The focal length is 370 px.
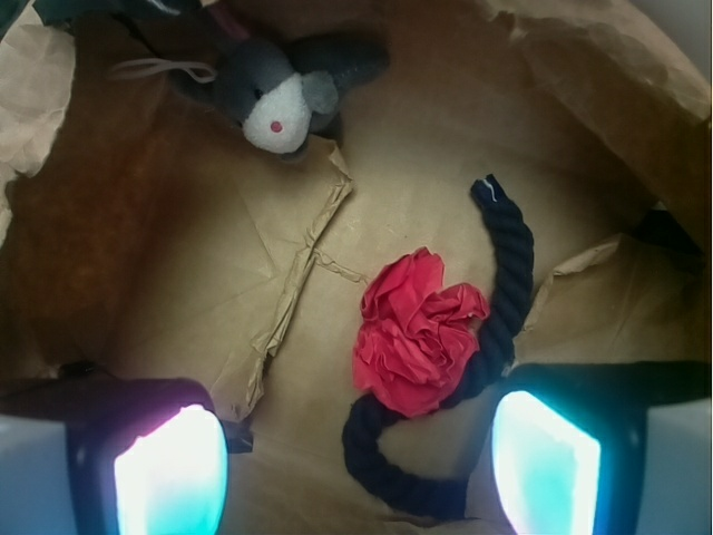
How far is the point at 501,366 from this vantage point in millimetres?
165

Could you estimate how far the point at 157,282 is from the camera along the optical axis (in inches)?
7.19

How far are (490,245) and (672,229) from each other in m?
0.081

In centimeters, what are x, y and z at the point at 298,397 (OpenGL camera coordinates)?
(-2.0, -6.1, -17.8)

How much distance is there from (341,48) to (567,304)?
147mm

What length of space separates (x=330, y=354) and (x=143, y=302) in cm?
9.8

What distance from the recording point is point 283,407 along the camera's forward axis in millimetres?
178

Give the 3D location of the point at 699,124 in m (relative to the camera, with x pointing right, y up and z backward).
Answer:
(0.100, 0.041, -0.089)

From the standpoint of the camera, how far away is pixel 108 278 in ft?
0.569

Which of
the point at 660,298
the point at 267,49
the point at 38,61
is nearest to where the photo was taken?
the point at 38,61

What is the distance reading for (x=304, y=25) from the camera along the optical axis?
124 mm

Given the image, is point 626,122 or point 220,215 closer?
point 626,122

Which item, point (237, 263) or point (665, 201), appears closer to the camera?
point (665, 201)

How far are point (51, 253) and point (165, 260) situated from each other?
1.97 inches

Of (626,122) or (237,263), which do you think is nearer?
(626,122)

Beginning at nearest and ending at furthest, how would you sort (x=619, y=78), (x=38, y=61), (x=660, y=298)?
(x=38, y=61)
(x=619, y=78)
(x=660, y=298)

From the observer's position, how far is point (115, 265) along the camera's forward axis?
0.574ft

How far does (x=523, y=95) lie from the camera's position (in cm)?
14.1

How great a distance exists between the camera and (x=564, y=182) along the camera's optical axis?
0.169 m

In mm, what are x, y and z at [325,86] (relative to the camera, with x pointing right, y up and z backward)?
(-5, 65, -127)

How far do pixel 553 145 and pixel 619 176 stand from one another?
0.036 meters

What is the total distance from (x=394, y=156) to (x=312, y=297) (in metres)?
0.080

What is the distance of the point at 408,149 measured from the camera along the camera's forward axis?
0.178 m
